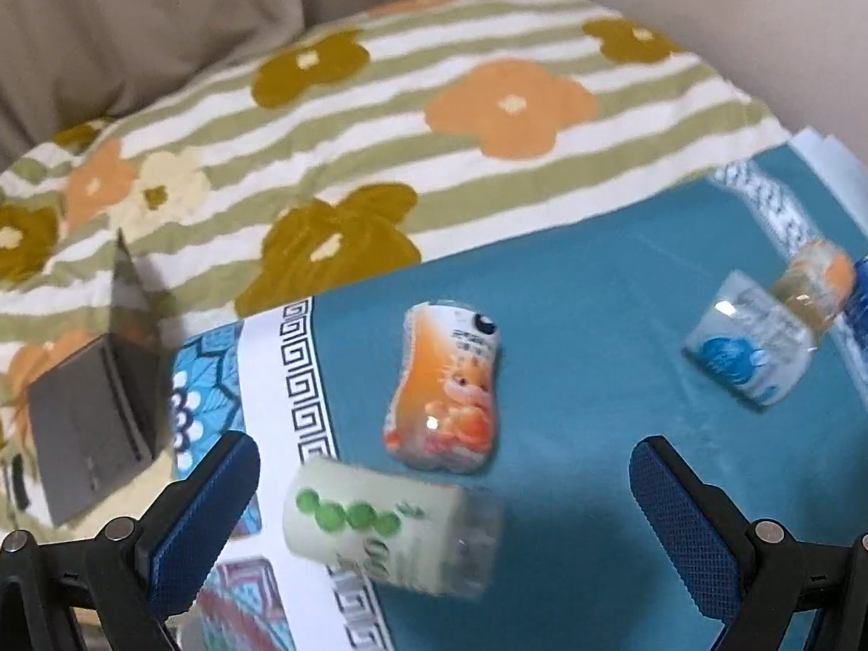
Operator: What does the orange cartoon cup at column 443, row 416 measure lengthwise?
Robot: 89 mm
Operator: Jaw opening for the orange cartoon cup at column 443, row 416?
Robot: 51 mm
Operator: Please give distance of the flowered striped cover at column 448, row 122 from the orange cartoon cup at column 443, row 416.
Robot: 590 mm
Operator: How far off is the orange cartoon cup at column 443, row 416 from whoever took this picture?
Robot: 215 mm
Operator: Range to the flowered striped cover at column 448, row 122?
Robot: 680 mm
